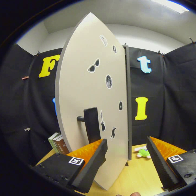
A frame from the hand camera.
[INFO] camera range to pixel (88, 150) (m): 0.101
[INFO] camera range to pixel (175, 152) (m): 0.051
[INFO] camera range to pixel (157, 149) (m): 0.073
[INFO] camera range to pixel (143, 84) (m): 0.905
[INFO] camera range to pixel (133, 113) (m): 0.948
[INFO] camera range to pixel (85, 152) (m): 0.096
